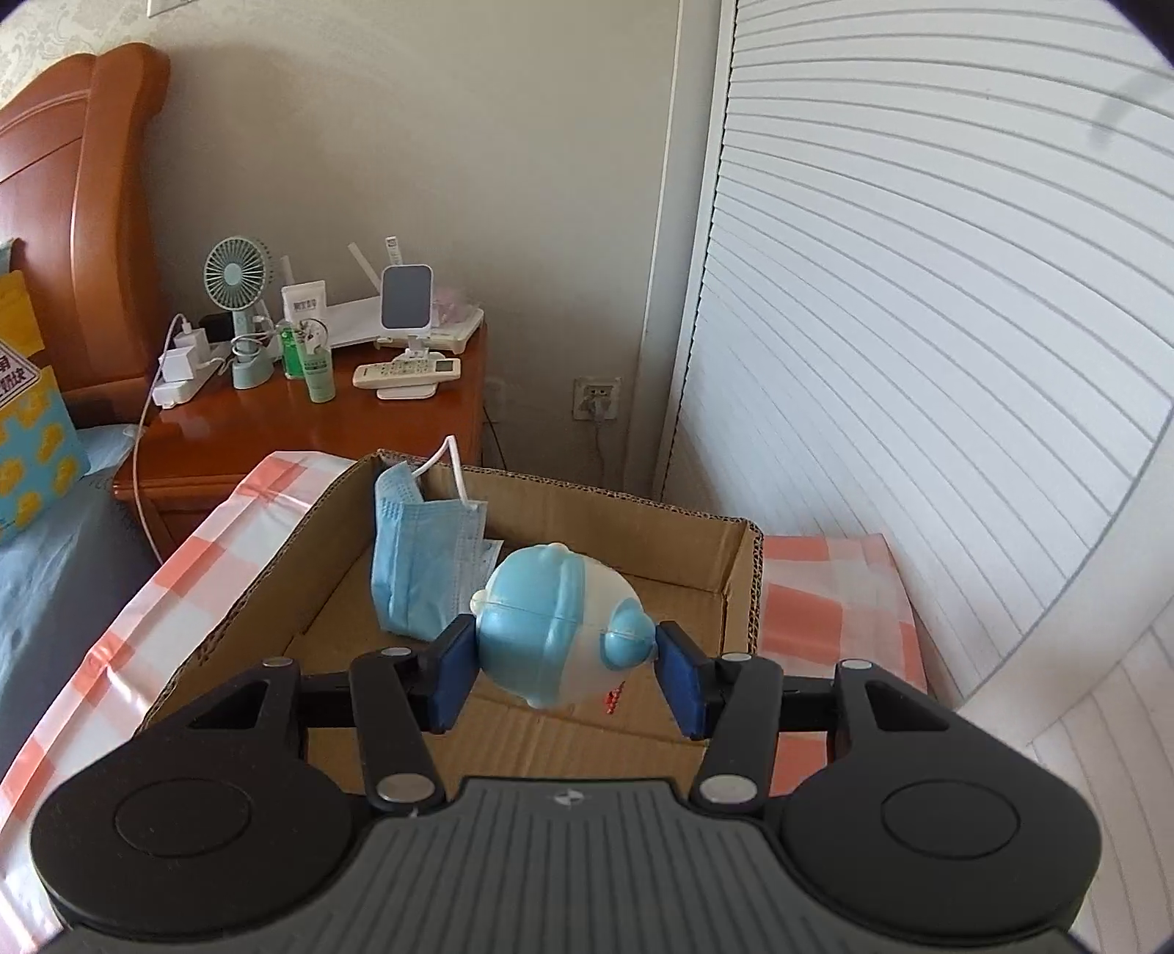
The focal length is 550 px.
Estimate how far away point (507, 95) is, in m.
0.628
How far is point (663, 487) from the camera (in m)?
1.060
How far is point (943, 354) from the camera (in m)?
0.315
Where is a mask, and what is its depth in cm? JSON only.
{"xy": [423, 558], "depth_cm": 27.7}
